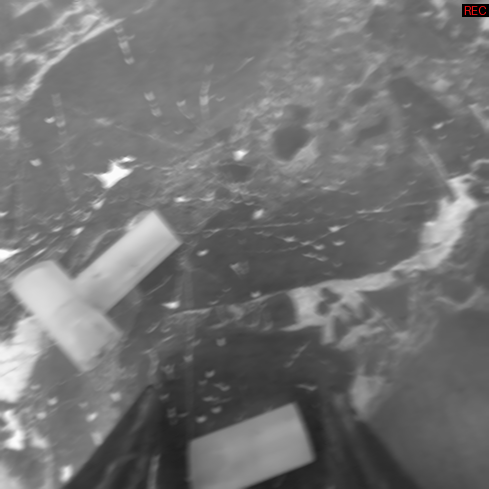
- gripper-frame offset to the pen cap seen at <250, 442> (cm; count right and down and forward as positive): [+0.6, +1.3, -0.5]
